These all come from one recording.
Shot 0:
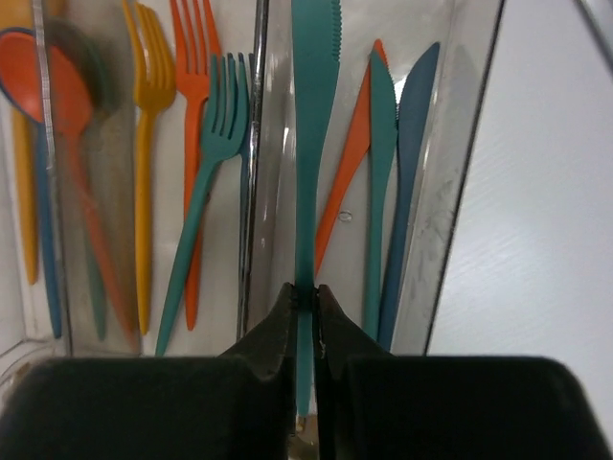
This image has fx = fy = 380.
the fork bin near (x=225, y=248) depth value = 8.3 in
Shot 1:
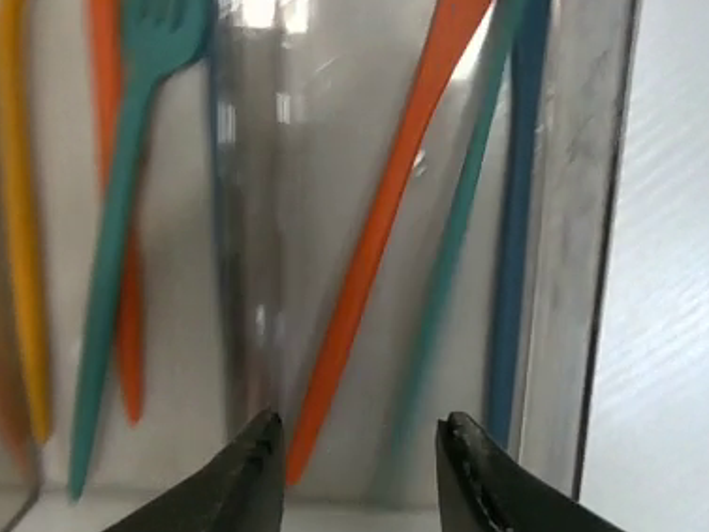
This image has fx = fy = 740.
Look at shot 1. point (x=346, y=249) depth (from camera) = 8.4 in
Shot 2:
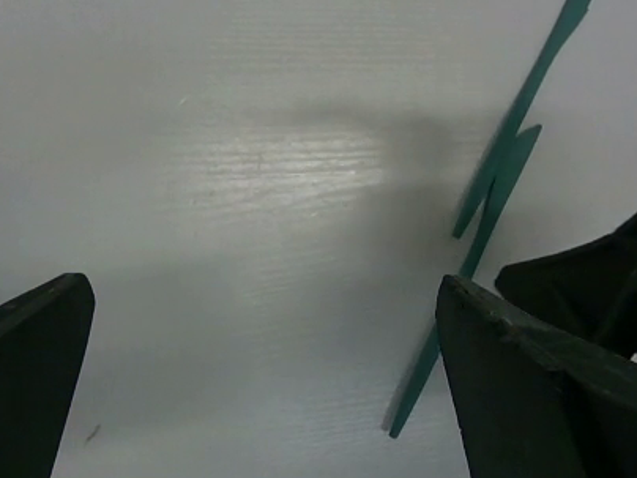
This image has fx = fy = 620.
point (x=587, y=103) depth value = 14.0 in
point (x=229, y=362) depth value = 11.9 in
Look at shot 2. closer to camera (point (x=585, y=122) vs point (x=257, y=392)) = point (x=257, y=392)
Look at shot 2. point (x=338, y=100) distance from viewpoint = 12.2 in
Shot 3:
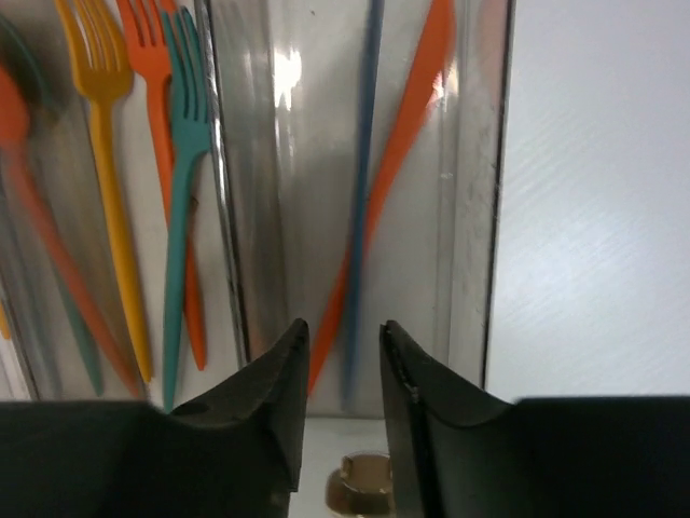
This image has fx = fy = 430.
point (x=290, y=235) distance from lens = 7.3 in
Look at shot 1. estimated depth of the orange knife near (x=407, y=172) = 8.1 in
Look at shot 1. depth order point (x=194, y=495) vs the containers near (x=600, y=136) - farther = the containers near (x=600, y=136)
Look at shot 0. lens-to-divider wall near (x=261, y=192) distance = 7.8 in
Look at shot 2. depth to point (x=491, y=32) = 13.2 in
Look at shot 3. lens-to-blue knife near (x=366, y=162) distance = 6.8 in
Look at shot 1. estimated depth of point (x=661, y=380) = 8.6 in
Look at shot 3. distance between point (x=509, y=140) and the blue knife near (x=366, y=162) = 2.3 in
